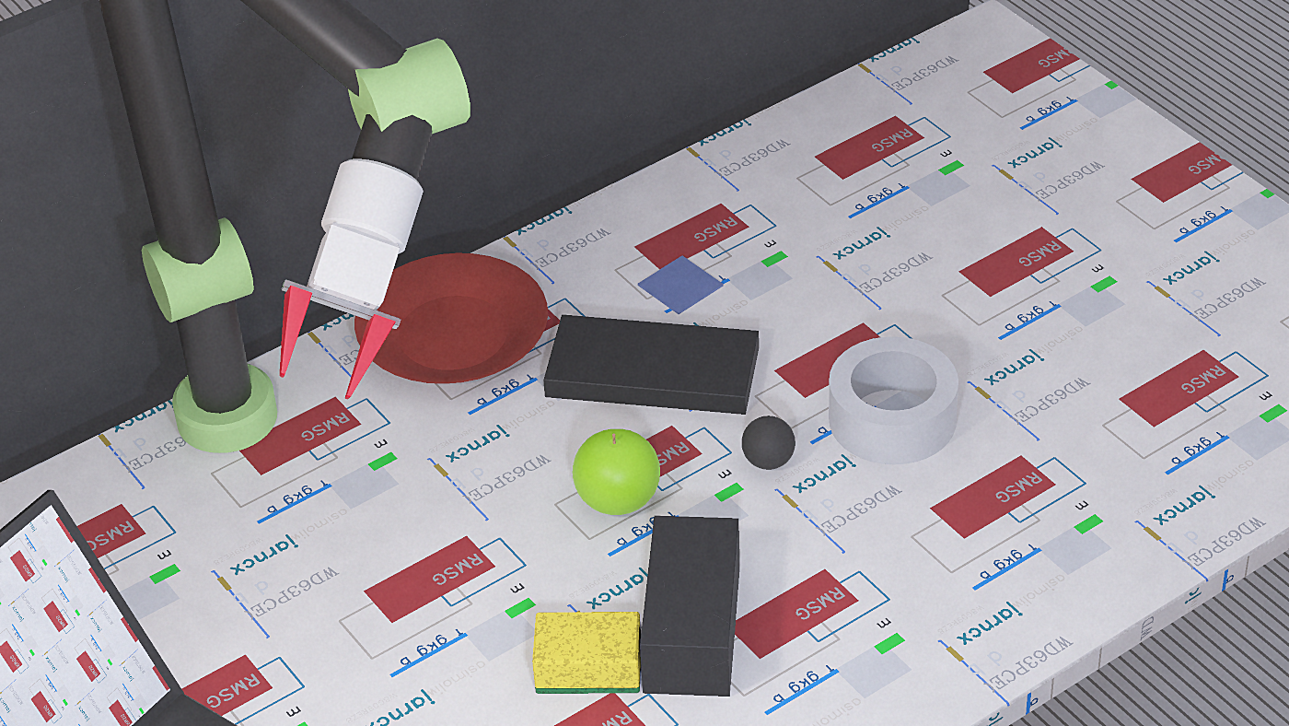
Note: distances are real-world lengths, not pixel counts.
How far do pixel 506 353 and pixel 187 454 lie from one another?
305 mm

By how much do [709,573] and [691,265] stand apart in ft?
1.488

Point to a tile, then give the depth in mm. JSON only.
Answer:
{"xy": [680, 285], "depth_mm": 2617}

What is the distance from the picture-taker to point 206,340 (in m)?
2.408

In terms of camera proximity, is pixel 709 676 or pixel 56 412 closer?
pixel 709 676

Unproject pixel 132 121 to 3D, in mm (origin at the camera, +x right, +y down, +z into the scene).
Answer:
(-422, -199, 2278)

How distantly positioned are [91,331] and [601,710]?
613 mm

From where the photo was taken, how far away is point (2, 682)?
2152 millimetres

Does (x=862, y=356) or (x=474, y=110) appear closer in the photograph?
(x=862, y=356)

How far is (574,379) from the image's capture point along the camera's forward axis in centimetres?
249.9

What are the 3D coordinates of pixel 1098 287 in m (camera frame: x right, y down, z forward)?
(0.426, -0.070, 2.594)

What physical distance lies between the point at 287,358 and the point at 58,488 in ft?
1.475

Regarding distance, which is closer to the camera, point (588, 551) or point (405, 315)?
point (588, 551)

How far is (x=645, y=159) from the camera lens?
282.1 centimetres

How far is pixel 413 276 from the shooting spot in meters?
2.619

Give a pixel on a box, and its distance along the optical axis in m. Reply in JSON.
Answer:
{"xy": [690, 606], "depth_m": 2.243}

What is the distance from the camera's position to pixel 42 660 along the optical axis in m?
2.177

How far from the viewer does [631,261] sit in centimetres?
264.9

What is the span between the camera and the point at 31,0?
4.391 meters
